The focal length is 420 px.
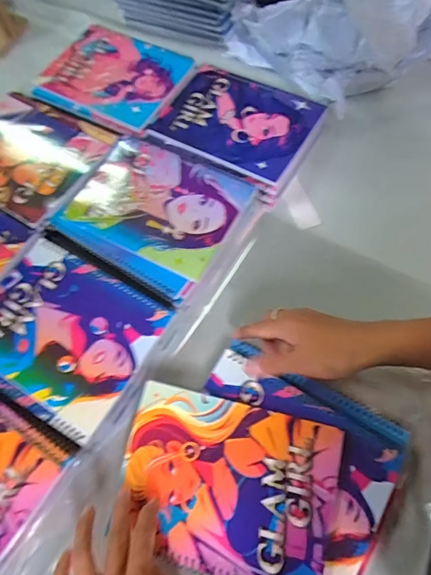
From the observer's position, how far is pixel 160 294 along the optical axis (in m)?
0.471

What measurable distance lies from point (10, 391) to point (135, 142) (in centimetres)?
34.2

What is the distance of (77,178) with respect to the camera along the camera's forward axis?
0.535m

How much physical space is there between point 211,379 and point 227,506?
0.118 meters

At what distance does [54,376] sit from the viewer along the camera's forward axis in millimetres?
425

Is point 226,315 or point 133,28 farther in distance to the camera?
point 133,28

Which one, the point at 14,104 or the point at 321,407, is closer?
the point at 321,407

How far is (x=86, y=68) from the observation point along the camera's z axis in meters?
0.614

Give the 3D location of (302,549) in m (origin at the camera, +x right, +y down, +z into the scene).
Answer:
(0.074, 0.225, 0.357)

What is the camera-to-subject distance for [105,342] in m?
0.439

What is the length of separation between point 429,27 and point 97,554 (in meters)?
0.741

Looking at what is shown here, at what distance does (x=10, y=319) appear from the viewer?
1.503 feet

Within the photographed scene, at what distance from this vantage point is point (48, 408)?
0.413 m

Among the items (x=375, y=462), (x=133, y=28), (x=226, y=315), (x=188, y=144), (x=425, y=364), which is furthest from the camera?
(x=133, y=28)

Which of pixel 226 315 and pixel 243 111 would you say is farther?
pixel 243 111

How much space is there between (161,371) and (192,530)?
0.156m

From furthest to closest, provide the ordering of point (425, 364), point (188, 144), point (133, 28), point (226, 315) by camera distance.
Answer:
point (133, 28) > point (188, 144) > point (226, 315) > point (425, 364)

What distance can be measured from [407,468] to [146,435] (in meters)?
0.250

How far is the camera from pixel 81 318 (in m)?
0.454

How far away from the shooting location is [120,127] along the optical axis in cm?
56.7

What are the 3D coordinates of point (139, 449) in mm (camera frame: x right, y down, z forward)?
(-74, 157, 403)

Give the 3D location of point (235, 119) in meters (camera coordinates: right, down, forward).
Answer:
(0.027, -0.228, 0.562)

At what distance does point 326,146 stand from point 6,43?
1.880ft
